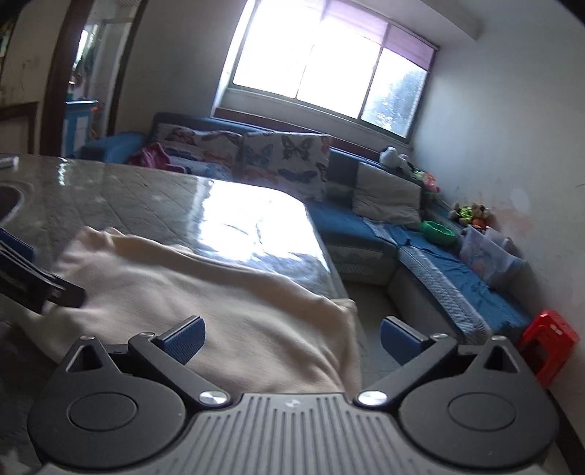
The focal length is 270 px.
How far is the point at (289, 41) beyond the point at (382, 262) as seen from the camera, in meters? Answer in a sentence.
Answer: The gap is 0.55 meters.
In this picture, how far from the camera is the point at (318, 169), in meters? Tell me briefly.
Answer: 1.80 meters, roughly.
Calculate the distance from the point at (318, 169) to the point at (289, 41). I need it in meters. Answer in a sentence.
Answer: It's about 1.56 meters.
